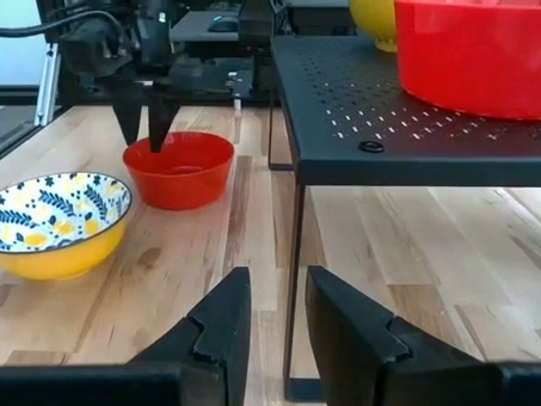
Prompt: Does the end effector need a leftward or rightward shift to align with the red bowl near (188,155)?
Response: Left for the red bowl near (188,155).

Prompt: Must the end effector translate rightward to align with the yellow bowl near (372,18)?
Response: Yes.

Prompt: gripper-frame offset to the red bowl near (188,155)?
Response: You'd move 3.0 inches left, 1.5 inches down and 14.4 inches forward.

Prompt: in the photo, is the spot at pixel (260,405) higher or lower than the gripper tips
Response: The spot at pixel (260,405) is lower in the photo.

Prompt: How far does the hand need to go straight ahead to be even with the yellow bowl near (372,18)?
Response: Close to 10.7 inches.

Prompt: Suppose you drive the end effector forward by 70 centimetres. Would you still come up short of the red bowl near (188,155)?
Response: No.

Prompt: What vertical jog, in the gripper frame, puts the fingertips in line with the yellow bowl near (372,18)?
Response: Move the gripper 3.9 inches up.

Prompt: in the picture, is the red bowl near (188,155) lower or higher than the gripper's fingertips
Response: The red bowl near (188,155) is higher in the picture.

